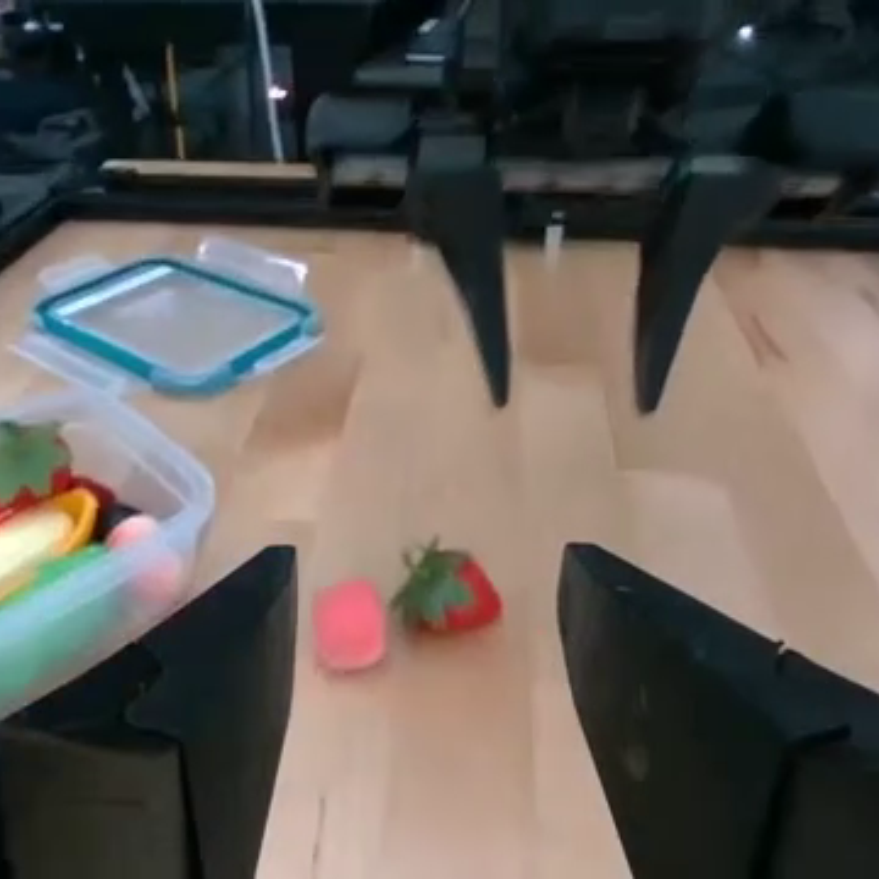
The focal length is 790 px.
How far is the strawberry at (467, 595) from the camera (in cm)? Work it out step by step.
Physical span: about 3.5 cm
Edges: (409, 580), (501, 605)
Span in pixels = sqrt((501 - 409)^2 + (605 - 580)^2) = 95 px
Distance = focal length * physical span / span in pixels = 790 * 3.5 / 95 = 29.1 cm
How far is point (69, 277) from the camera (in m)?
0.560
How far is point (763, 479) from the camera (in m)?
0.377
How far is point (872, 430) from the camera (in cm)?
40.8
